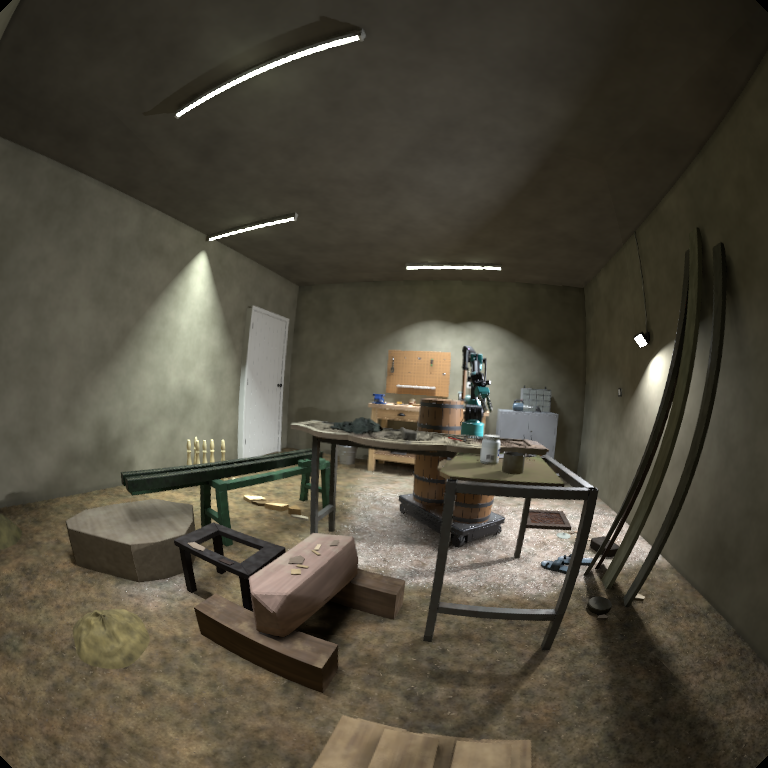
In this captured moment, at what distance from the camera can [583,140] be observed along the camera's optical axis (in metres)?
1.327

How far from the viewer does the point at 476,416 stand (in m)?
2.184

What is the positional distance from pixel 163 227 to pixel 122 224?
50.8 centimetres

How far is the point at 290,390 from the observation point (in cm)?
510.9

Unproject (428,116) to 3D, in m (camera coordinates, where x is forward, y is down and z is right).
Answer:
(1.435, -1.584, 0.264)

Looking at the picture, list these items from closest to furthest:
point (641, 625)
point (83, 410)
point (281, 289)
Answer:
point (641, 625), point (83, 410), point (281, 289)

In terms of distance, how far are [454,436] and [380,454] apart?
2.257m

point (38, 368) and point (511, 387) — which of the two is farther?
point (511, 387)

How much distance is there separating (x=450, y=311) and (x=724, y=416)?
3.682 metres

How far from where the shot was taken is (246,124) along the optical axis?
1455 millimetres

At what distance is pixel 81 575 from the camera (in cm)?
92.0

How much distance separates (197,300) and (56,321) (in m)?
1.683

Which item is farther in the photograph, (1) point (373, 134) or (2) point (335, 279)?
(2) point (335, 279)

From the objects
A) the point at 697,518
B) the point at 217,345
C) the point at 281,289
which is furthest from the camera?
the point at 281,289

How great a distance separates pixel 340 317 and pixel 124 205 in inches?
136.20

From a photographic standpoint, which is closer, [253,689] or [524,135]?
[253,689]

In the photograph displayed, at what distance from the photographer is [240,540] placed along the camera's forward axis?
1346 mm

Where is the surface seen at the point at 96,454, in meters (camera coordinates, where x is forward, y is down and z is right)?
(1.976, 0.616, -2.513)

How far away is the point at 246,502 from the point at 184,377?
5.081ft

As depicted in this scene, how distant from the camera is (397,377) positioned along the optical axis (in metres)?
4.586

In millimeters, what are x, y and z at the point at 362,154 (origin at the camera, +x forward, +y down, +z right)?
(1856, -1606, -150)

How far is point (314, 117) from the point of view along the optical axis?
1.465 meters

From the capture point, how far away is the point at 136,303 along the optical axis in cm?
233.5
